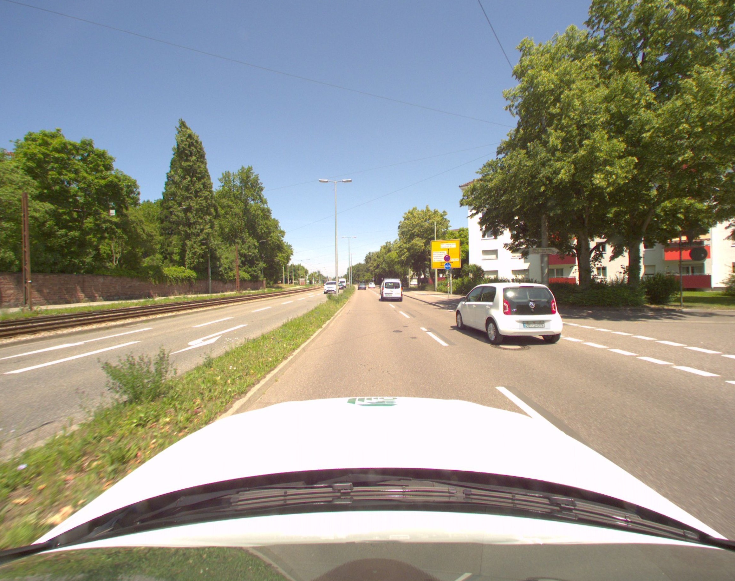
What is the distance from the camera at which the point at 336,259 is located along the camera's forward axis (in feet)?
71.5

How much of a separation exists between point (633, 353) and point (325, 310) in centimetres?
1058

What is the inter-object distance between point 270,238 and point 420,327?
68149mm

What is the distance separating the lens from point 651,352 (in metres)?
6.36

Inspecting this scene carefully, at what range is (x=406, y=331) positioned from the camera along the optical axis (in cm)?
936

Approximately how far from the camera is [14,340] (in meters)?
8.73

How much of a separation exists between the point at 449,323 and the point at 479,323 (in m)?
2.86

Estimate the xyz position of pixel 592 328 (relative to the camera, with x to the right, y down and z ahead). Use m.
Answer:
(6.85, 1.15, 9.43)

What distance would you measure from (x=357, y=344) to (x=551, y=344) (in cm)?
452

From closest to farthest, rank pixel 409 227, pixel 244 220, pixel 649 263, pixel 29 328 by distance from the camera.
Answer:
pixel 29 328 < pixel 649 263 < pixel 409 227 < pixel 244 220

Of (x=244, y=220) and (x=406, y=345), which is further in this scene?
(x=244, y=220)

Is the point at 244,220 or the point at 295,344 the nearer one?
the point at 295,344

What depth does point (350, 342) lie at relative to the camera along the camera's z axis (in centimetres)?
770

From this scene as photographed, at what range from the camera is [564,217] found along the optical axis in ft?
46.5

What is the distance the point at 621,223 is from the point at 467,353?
19360 millimetres

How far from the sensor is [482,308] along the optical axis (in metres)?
8.04

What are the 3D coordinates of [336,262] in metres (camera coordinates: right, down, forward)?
(-2.21, -1.95, 21.66)

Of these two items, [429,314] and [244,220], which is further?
[244,220]

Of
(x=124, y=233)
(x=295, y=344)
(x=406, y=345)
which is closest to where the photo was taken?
(x=295, y=344)

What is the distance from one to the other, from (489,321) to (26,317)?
72.6ft

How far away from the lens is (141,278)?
104ft

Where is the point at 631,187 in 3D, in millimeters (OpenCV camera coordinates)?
(10405, -4008, 12018)

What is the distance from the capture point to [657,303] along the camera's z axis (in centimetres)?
1627
